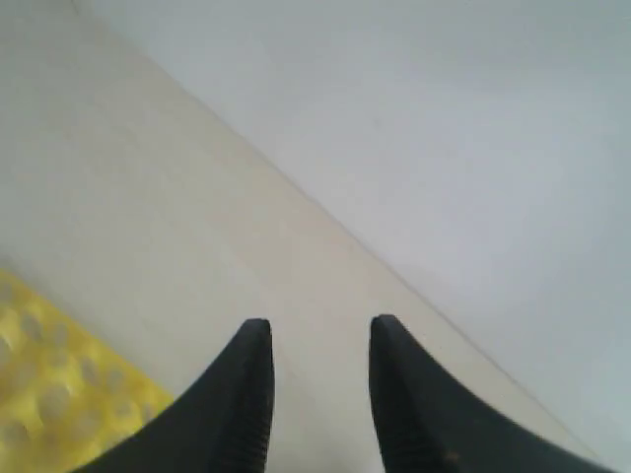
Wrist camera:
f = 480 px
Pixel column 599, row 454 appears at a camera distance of 42.9 centimetres.
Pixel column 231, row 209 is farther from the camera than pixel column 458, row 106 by 10.6 centimetres.
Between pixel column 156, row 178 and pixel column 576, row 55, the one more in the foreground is pixel column 576, row 55.
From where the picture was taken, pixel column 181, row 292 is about 38.4 centimetres away.
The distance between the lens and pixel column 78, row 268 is 36.5 centimetres.
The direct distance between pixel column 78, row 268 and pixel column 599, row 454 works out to 46.4 centimetres.
